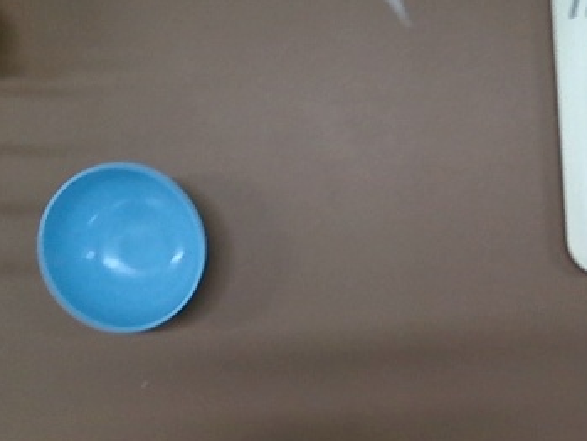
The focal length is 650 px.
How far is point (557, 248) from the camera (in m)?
0.57
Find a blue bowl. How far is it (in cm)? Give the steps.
Pixel: (120, 238)
Endpoints: (37, 248), (206, 248)
Size in the image = 206 - 37 = 169 px
True size ≈ 13.7 cm
Distance from the camera = focal length · true size / size in the image = 650 · 13.7 / 169 = 52.7 cm
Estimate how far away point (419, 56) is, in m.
0.55
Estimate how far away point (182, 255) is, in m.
0.56
